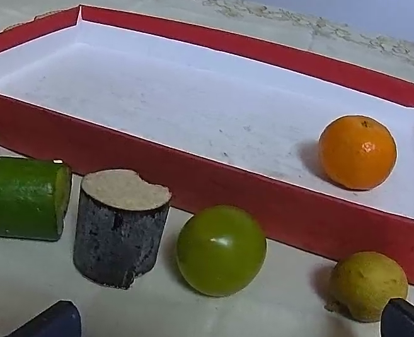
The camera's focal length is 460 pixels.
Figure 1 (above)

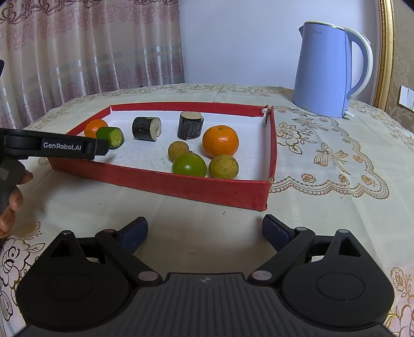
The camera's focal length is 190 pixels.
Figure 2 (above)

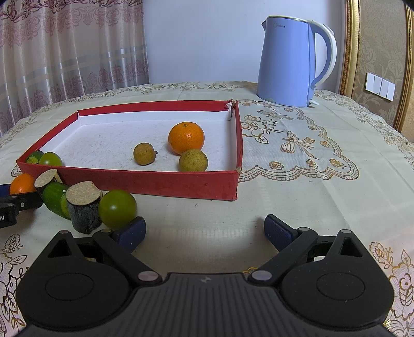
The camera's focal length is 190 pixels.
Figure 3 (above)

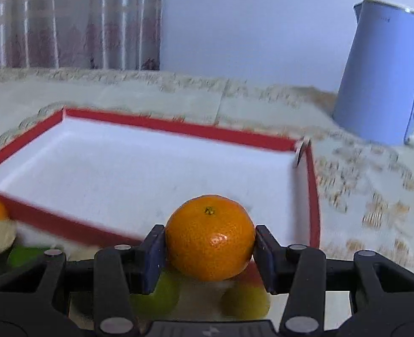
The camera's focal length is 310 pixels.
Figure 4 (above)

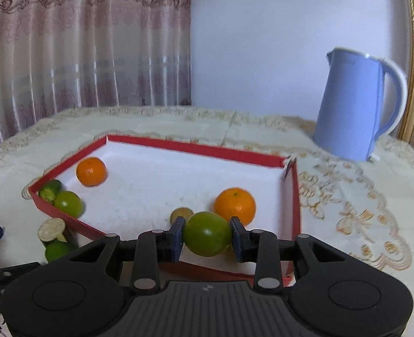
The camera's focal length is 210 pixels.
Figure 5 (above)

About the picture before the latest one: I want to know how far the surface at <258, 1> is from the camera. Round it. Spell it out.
One hundred six centimetres.

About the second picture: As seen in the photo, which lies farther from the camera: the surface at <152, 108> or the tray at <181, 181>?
The surface at <152, 108>.

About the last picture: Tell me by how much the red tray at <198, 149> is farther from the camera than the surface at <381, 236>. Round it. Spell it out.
Thirteen centimetres.

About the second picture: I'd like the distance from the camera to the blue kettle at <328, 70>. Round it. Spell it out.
Thirty-three centimetres.

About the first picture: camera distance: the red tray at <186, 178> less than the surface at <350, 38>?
Yes.

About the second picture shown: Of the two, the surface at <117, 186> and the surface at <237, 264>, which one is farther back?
The surface at <117, 186>.

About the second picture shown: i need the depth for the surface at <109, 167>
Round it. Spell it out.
Eighteen centimetres.

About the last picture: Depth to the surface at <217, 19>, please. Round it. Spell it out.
One hundred one centimetres.

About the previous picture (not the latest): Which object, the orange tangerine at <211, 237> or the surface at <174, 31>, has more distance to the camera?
The surface at <174, 31>.

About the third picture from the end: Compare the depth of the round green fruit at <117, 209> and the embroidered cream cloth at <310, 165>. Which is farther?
The embroidered cream cloth.

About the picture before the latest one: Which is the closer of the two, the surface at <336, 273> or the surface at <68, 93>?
The surface at <336, 273>.

